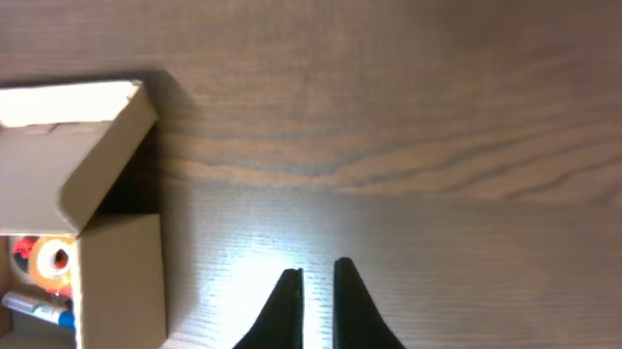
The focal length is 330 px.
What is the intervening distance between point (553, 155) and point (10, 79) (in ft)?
1.777

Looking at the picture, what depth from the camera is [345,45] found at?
0.294 meters

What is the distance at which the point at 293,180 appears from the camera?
30.9 centimetres

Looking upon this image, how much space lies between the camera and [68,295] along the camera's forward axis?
1.104 ft

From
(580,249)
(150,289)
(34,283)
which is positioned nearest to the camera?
(580,249)

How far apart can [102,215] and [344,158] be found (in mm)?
244

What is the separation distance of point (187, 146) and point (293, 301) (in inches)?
11.24

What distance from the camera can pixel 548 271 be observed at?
276 millimetres

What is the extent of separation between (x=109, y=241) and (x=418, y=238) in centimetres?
25.9

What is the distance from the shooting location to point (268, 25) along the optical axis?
305mm

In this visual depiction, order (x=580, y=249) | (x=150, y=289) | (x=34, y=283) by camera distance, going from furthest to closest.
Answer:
(x=34, y=283)
(x=150, y=289)
(x=580, y=249)

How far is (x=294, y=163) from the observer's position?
308 millimetres

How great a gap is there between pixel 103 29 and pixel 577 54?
17.23 inches

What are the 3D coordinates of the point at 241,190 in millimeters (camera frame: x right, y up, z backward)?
(-67, -15, -318)

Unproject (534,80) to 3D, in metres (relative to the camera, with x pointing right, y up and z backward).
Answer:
(0.185, 0.078, -0.270)

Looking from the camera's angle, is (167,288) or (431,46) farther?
(167,288)

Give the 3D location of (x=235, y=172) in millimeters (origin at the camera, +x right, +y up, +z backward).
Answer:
(-73, 2, -318)

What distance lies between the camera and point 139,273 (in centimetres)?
30.0

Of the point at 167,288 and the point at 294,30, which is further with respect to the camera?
the point at 167,288

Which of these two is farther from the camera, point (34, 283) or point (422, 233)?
point (34, 283)

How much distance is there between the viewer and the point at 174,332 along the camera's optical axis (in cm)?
33.8

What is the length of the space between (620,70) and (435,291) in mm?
233

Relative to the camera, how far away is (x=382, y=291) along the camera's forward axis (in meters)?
0.301
